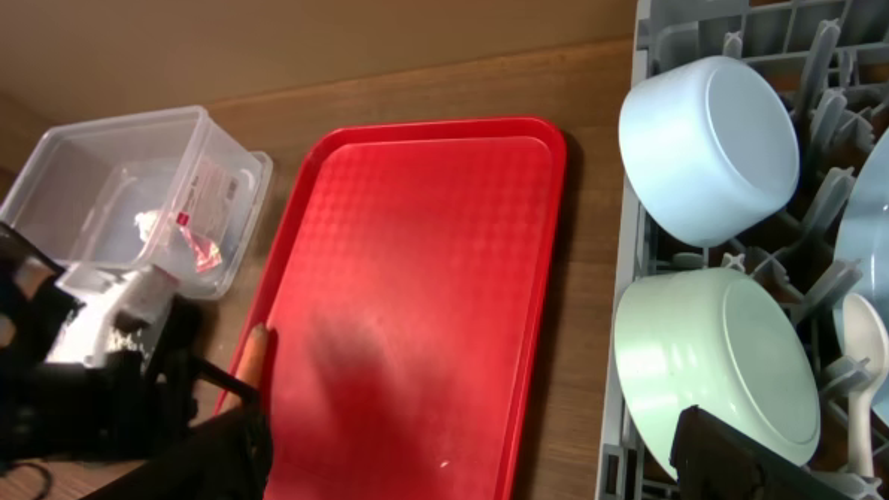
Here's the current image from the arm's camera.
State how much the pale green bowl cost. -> The photo can't show what the pale green bowl cost.
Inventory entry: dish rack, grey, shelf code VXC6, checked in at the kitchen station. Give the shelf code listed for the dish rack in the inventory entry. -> VXC6
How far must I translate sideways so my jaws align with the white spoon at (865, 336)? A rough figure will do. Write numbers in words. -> twenty centimetres right
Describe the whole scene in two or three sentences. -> A red tray lies on a brown wood-look surface, with a clear plastic container to its left. On the right, a grey dish rack holds pale blue and pale green dishes along with a white spoon. Dark, blurry parts of what looks like a gripper come in from the lower edges of the view.
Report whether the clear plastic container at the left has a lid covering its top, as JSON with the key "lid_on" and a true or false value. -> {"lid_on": false}
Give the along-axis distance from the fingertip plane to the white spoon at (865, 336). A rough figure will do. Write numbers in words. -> fourteen centimetres
